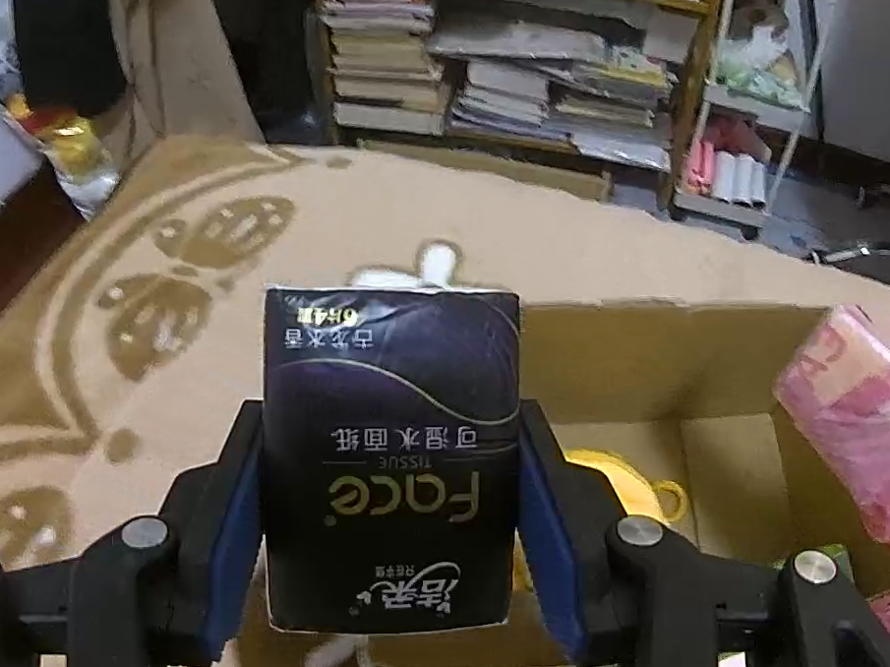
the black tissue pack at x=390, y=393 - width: 4.5 centimetres.
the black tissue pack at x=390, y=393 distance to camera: 10.0 centimetres.
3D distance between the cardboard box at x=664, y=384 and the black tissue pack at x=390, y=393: 24.1 centimetres.
